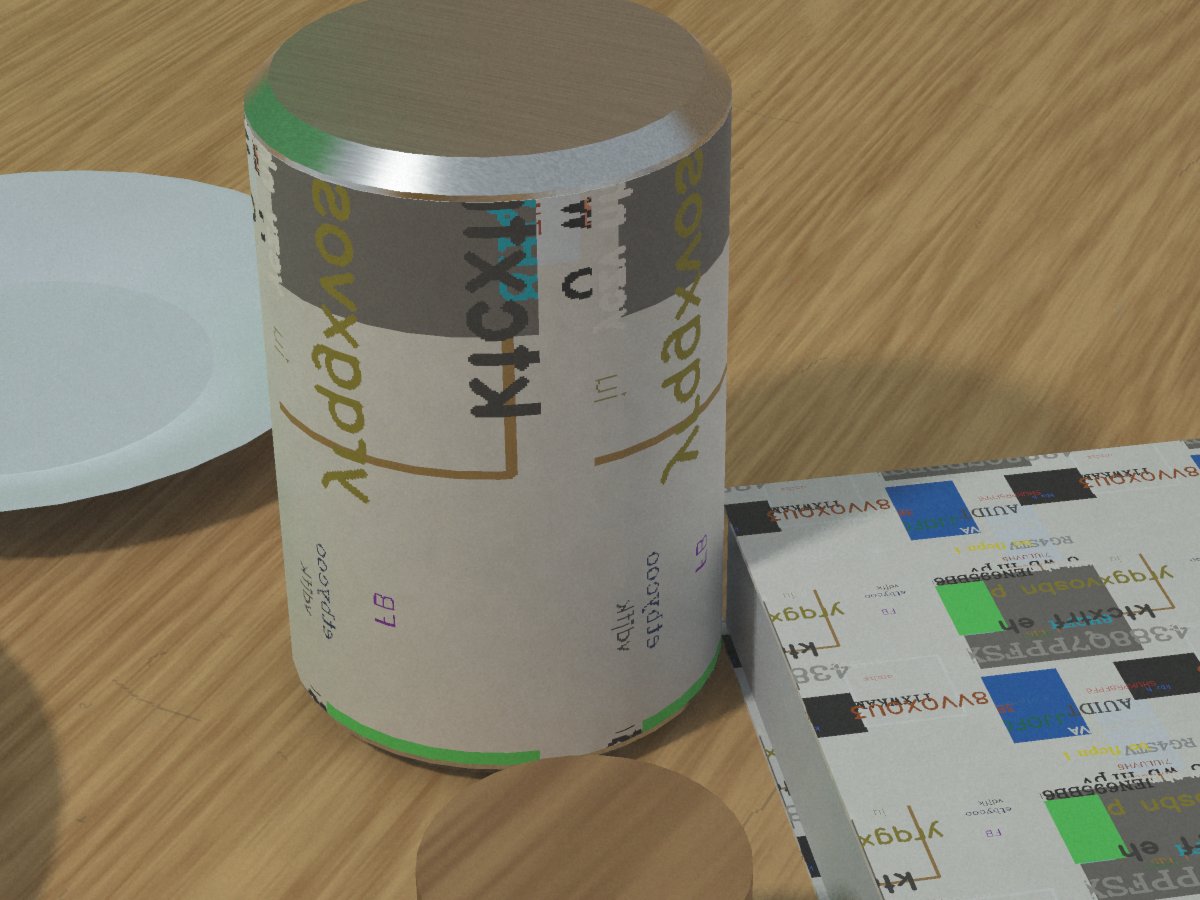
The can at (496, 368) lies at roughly three hundred seventy-one millimetres from the camera.
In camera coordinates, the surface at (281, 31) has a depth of six hundred eighty-three millimetres.
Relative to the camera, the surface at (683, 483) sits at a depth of three hundred ninety-nine millimetres.
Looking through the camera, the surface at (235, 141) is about six hundred twenty-four millimetres away.
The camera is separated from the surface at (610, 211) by three hundred sixty-four millimetres.
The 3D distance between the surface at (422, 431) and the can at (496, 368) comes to sixteen millimetres.
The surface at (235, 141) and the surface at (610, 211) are two hundred seventy-nine millimetres apart.
